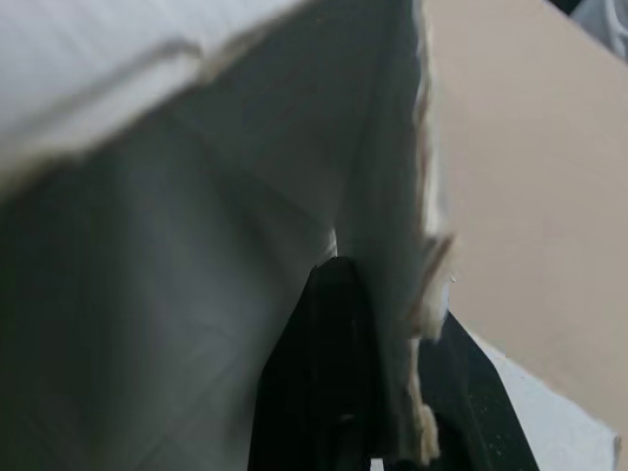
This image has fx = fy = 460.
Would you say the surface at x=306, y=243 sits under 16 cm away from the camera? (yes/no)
Yes
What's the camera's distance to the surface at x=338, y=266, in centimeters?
Around 8.2 cm
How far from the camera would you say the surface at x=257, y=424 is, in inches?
Around 2.4 in
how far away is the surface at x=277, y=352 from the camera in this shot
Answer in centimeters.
Around 6.8 cm
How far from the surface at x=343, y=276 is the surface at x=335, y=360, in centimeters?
Around 1.8 cm
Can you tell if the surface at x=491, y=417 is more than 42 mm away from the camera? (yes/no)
Yes
